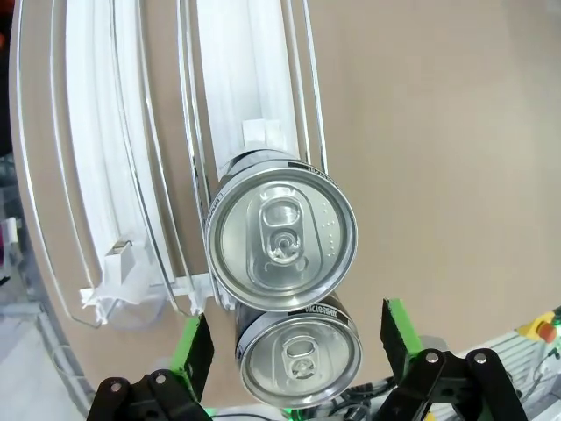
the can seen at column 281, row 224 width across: 2 inches.
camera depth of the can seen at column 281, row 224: 4 inches.
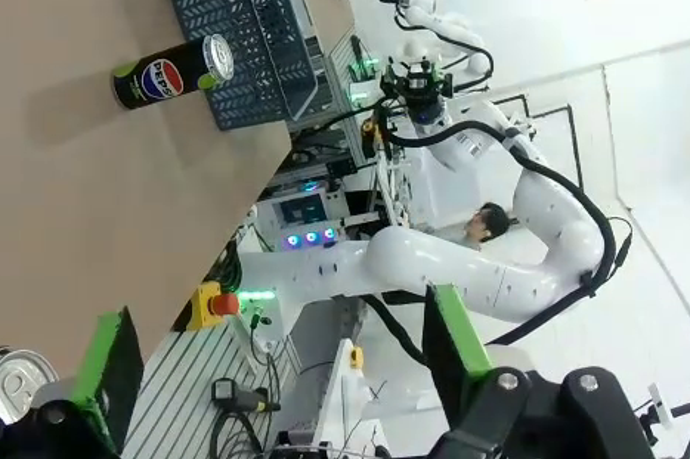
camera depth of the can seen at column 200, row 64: 23 inches.
